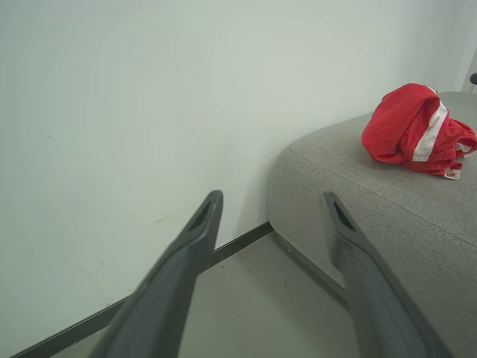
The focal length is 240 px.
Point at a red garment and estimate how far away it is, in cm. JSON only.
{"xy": [415, 138], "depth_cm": 38.5}
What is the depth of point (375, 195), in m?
0.408
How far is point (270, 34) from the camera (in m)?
0.468
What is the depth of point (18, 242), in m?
0.344
